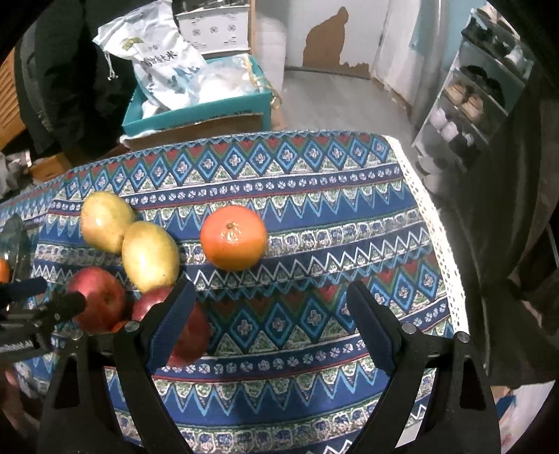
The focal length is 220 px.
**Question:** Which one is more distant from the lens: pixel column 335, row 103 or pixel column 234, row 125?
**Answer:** Pixel column 335, row 103, it's more distant.

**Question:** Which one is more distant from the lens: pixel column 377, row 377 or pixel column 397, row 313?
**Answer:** Pixel column 397, row 313, it's more distant.

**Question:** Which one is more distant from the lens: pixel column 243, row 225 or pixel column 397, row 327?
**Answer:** Pixel column 243, row 225, it's more distant.

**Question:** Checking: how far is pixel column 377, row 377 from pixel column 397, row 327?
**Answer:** I'd say 0.160 m.

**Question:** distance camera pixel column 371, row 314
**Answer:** Roughly 0.079 m from the viewpoint.

